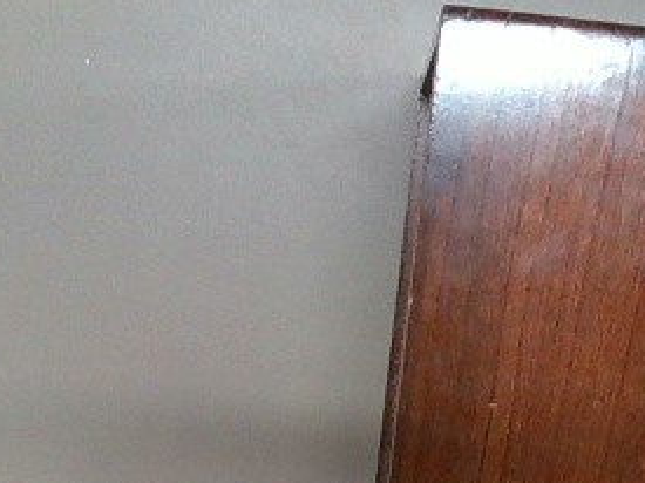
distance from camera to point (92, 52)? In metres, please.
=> 0.567
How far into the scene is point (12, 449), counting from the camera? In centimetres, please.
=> 58.0
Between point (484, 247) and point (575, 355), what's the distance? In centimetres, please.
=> 5.6
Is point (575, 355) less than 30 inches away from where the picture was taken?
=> Yes.
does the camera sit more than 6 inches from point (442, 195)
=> Yes.
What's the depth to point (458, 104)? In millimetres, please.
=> 351
